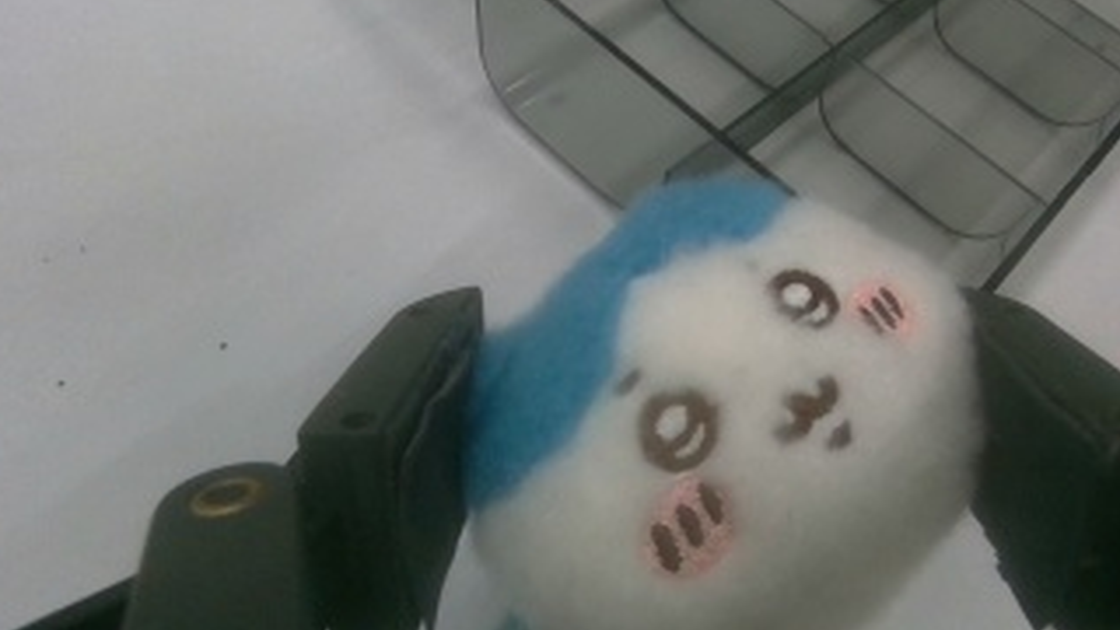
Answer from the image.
Estimate the camera's range to the small round plush toy. In cm, please. 7.0
Jaw opening for the small round plush toy? In cm, please. 5.7
